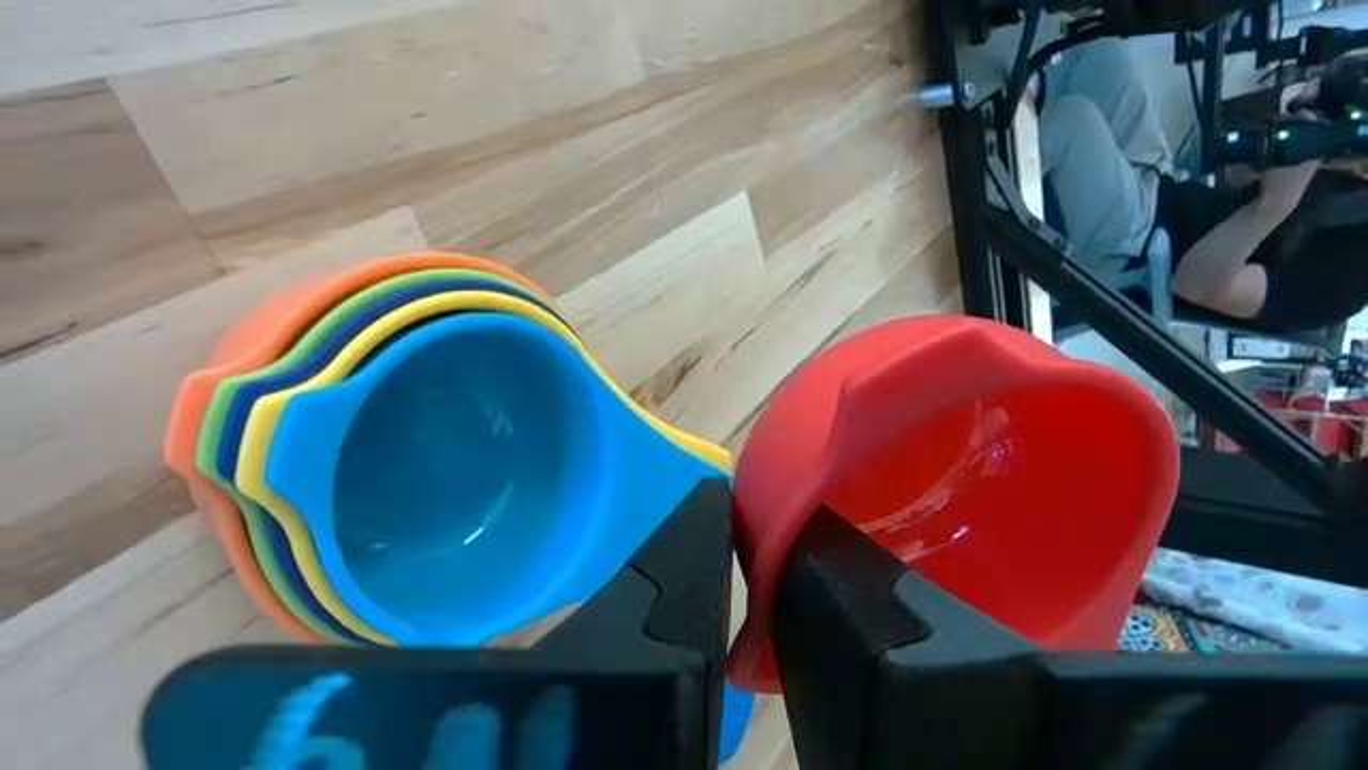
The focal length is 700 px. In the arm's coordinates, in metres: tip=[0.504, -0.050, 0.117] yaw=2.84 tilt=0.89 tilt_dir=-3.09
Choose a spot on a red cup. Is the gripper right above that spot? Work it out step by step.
Red cup: pixel (965, 493)
Going straight down, the gripper lands at: (478, 458)
Gap right in the picture ≈ 0.034 m
Gap up in the picture ≈ 0.000 m
Picture right, in the arm's axes = (cos(yaw), sin(yaw)) = (cos(2.84), sin(2.84)) = (-0.955, 0.297)
Picture up, in the arm's axes = (-sin(yaw), cos(yaw)) = (-0.297, -0.955)
Move = gap right · picture right + gap up · picture up = 0.034 · (-0.955, 0.297) + 0.000 · (-0.297, -0.955) = (-0.032, 0.010) m
Target = tip + move = (0.504, -0.050) + (-0.032, 0.010) = (0.472, -0.040) m
Distance to move = √((-0.032)² + 0.010²) = 0.034 m
Lined up (within 0.02 m)? 0.034 ≥ 0.02, so no
